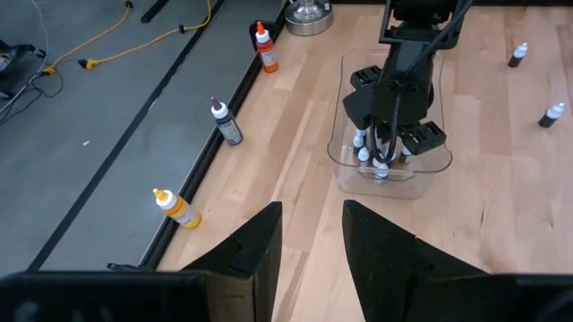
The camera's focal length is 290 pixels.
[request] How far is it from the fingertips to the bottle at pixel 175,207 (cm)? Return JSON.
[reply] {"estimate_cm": 39.0}
